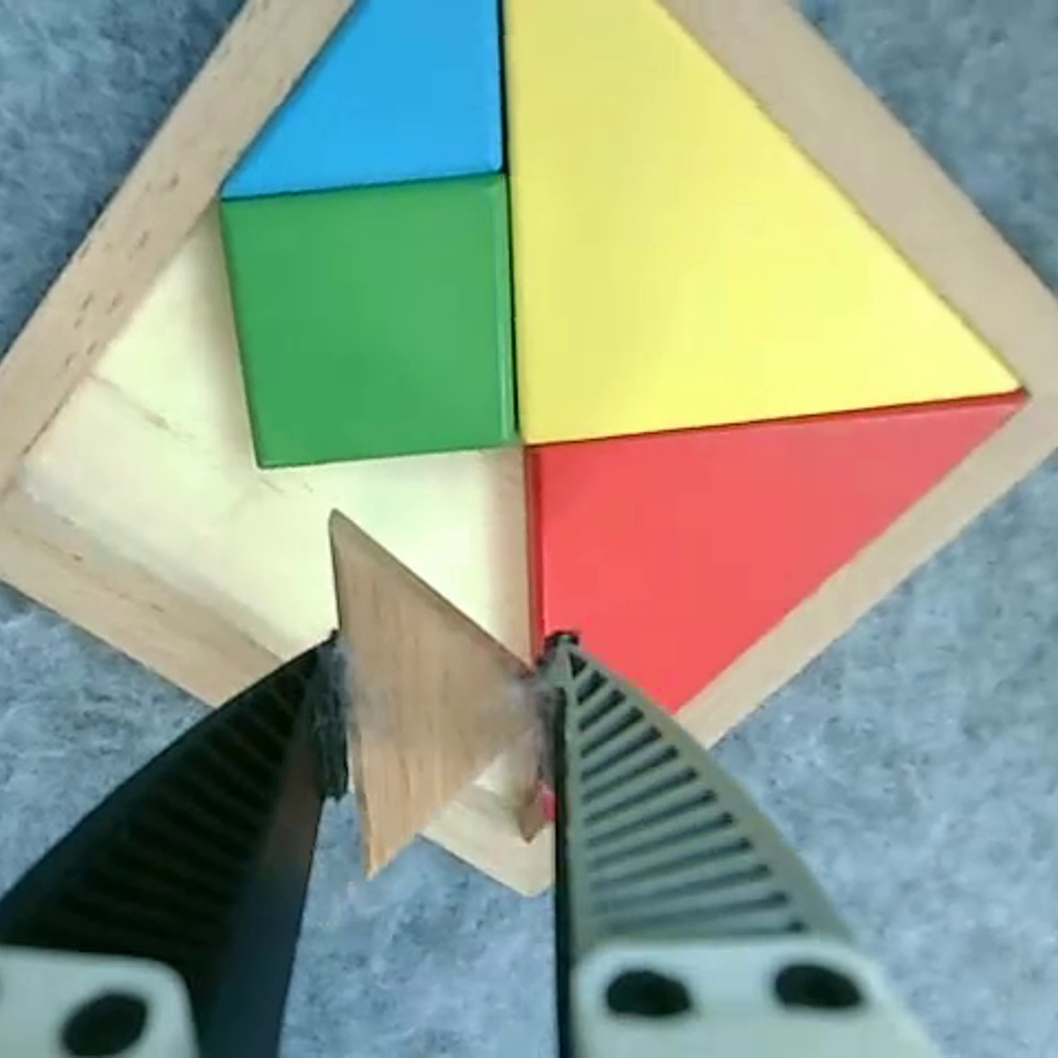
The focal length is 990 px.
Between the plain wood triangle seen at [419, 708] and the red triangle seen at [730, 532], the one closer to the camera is the plain wood triangle.
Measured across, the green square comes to 3.5 centimeters.
